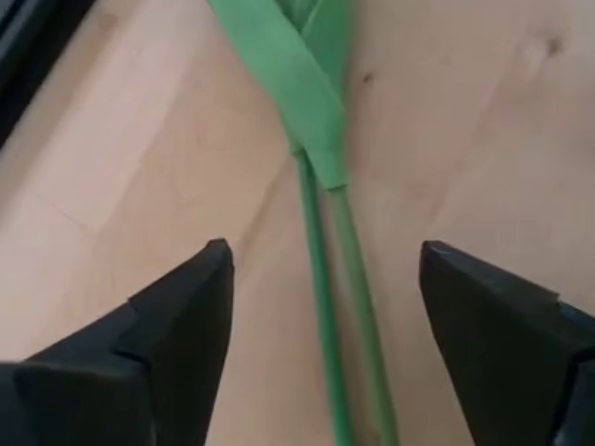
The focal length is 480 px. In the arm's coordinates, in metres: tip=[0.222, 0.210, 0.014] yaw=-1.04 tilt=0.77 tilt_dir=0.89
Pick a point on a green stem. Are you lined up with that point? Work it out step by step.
Green stem: pixel (378, 386)
Where the gripper would land if lowered straight down: (352, 283)
Error right in the image: about 0.006 m
Error up in the image: about -0.025 m
Image right, in the arm's axes = (cos(yaw), sin(yaw)) = (cos(-1.04), sin(-1.04)) = (0.506, -0.862)
Image up, in the arm's axes = (-sin(yaw), cos(yaw)) = (0.862, 0.506)
Move = error right * image right + error up * image up = 0.006 * (0.506, -0.862) + (-0.025) * (0.862, 0.506) = (-0.019, -0.018) m
Goal = tip + move = (0.222, 0.210) + (-0.019, -0.018) = (0.203, 0.192) m
Distance to move = sqrt((-0.019)^2 + (-0.018)^2) = 0.026 m
Lined up (within 0.02 m)? 0.026 >= 0.02, so no
